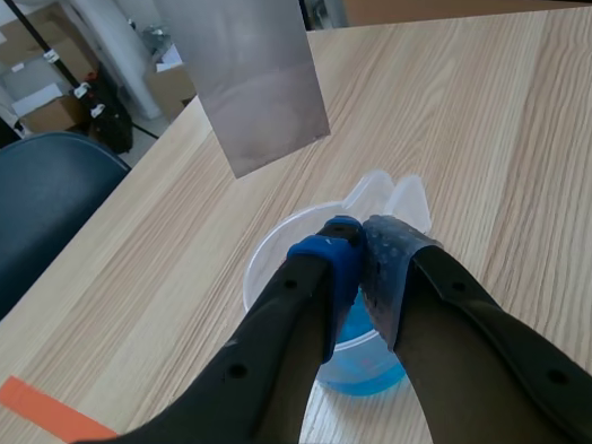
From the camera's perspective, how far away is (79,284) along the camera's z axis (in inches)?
16.31

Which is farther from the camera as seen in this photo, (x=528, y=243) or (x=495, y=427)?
(x=528, y=243)

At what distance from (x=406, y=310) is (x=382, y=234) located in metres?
0.022

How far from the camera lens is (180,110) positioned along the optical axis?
2150 millimetres

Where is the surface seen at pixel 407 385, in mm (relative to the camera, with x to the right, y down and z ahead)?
(65, 96, 254)

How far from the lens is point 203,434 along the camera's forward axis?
57 mm

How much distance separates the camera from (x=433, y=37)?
0.503m

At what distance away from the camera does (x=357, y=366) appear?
0.707 feet

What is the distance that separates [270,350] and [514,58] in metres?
0.459

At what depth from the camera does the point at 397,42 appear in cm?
52.4

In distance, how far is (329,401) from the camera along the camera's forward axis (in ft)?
0.865

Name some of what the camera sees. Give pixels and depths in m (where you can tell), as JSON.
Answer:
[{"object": "plate", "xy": [253, 64], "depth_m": 0.165}, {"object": "beaker", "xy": [283, 246]}]

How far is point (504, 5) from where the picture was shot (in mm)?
566

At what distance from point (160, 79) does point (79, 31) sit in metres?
0.481

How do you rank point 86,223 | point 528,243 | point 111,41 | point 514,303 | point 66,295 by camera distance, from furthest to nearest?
point 111,41, point 86,223, point 66,295, point 528,243, point 514,303

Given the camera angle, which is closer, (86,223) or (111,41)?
(86,223)

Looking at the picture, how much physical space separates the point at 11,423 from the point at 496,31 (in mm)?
573

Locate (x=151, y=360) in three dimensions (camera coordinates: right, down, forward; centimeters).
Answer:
(-10.6, 10.3, 32.9)
